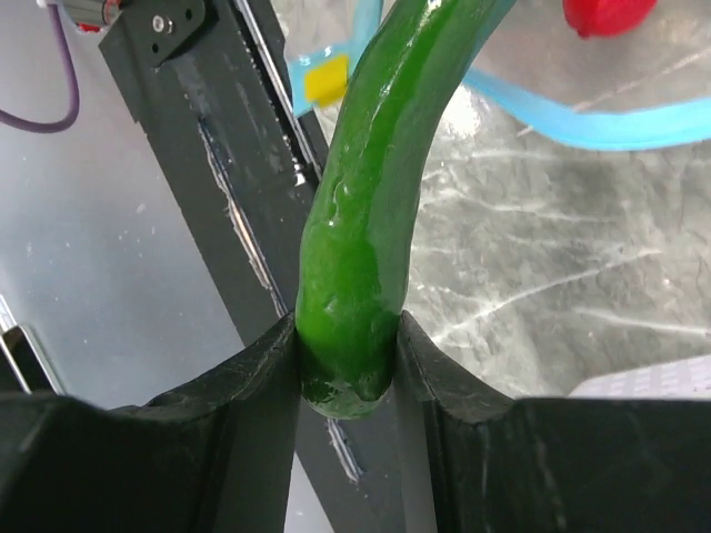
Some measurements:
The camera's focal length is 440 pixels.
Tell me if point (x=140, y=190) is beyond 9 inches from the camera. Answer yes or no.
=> Yes.
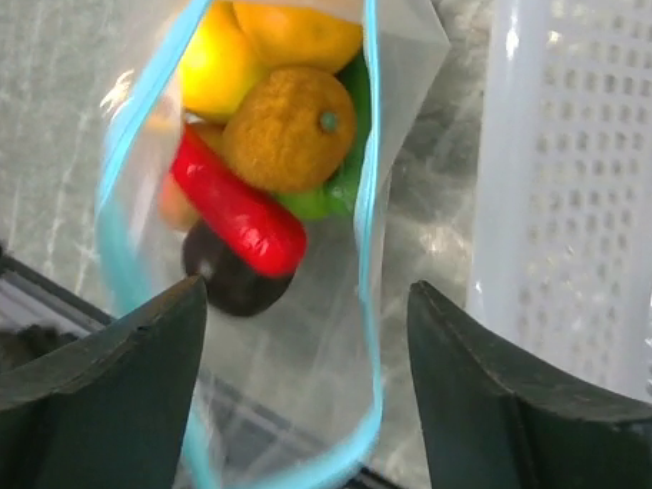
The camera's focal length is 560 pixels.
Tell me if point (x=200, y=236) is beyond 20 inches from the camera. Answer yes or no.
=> No.
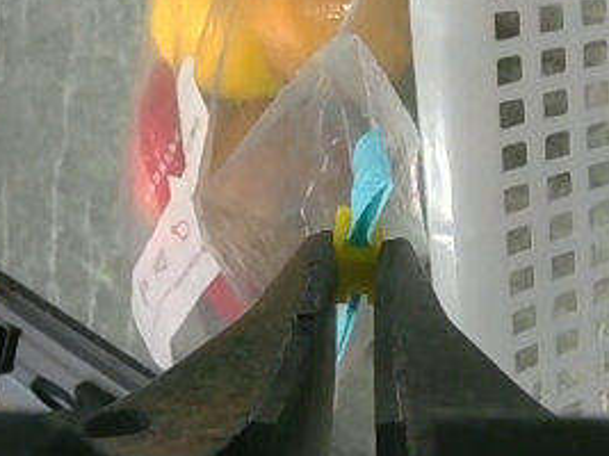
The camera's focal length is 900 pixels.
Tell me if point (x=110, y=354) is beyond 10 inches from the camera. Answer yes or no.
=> Yes.
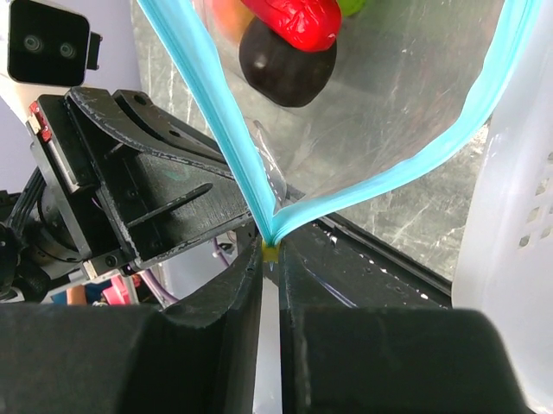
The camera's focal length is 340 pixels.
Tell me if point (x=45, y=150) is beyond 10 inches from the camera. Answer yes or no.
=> No.
